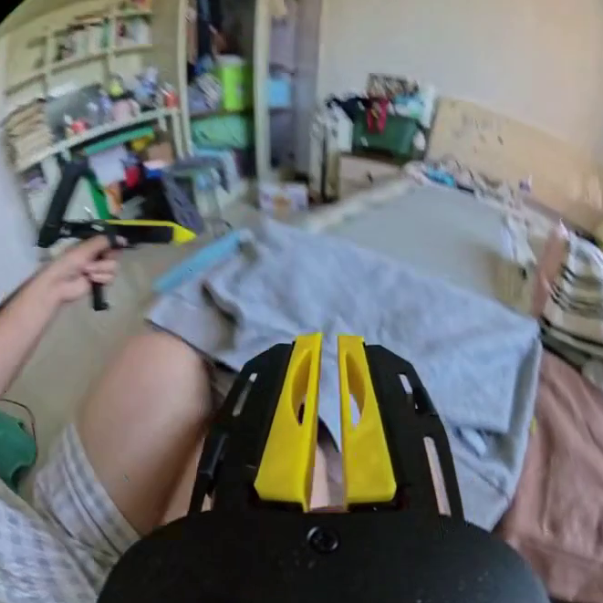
From where this photo was taken, how far away is the spot at [477, 208] in m?
~1.60 m
The spot at [343, 210] and the spot at [136, 196]: distance in m?
~2.98 m
Roughly how much farther back than the spot at [343, 210] is the spot at [238, 180] in m?
~2.16 m
